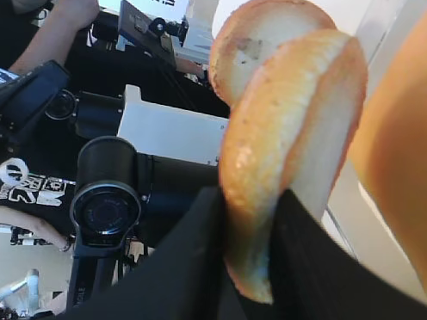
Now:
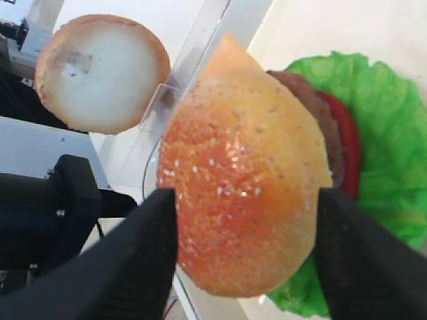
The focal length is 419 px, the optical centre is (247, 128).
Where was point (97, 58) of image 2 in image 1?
[267, 43]
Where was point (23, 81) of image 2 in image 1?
[186, 75]
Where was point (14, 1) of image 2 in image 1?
[173, 3]
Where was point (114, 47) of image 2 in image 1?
[283, 30]
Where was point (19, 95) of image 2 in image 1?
[184, 88]
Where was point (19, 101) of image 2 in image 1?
[182, 92]
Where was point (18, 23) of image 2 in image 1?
[179, 21]
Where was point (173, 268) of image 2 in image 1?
on the gripper
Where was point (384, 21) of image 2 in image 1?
out of view
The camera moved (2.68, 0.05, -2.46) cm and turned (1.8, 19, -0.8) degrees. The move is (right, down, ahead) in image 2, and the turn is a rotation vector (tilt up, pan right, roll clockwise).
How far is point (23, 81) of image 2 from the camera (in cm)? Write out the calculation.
Same point in image 1: (186, 75)
Lens distortion: small
Corrected for the turn = (186, 75) rotated by (-1.8, -19, 0.8) degrees = (32, 81)
Shift in x = 32 - 23 = 9 px, too small to triangulate
Estimated depth ≈ 109.2 cm
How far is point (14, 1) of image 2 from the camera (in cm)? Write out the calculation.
Same point in image 1: (173, 3)
Lens distortion: small
Corrected for the turn = (173, 3) rotated by (-1.8, -19, 0.8) degrees = (18, 1)
Shift in x = 18 - 14 = 4 px, too small to triangulate
Estimated depth ≈ 270.9 cm
